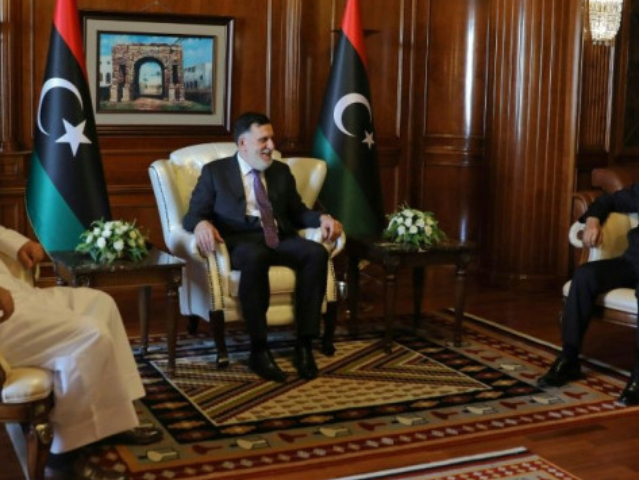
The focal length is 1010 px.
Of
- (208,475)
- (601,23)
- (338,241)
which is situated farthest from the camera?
(601,23)

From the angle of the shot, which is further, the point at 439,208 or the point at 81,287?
the point at 439,208

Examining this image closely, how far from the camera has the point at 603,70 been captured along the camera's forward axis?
6.73m

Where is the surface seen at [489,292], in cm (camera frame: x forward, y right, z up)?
(683, 115, -35)

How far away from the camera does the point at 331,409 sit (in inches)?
167

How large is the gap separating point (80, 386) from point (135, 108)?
356cm

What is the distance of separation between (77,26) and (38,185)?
3.05ft

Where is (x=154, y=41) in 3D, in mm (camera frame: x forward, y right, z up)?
(6515, -1071, 1290)

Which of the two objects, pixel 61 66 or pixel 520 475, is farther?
pixel 61 66

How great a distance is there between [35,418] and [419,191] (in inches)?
187

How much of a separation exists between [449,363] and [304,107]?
2.65m

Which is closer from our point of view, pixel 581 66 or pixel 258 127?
pixel 258 127

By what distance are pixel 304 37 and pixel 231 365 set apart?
295 centimetres

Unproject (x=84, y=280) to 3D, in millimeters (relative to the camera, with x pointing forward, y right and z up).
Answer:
(4389, -1026, -177)

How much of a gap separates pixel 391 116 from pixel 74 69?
2.64 m

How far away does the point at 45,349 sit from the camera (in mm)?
3255

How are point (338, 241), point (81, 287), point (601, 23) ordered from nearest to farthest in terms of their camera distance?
point (81, 287), point (338, 241), point (601, 23)

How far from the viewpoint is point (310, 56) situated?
23.0ft

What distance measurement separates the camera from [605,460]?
3.75 metres

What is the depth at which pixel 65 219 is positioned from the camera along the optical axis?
546cm

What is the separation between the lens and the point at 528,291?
22.4ft

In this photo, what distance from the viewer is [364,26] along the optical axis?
7164 mm

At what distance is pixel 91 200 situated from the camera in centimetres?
551
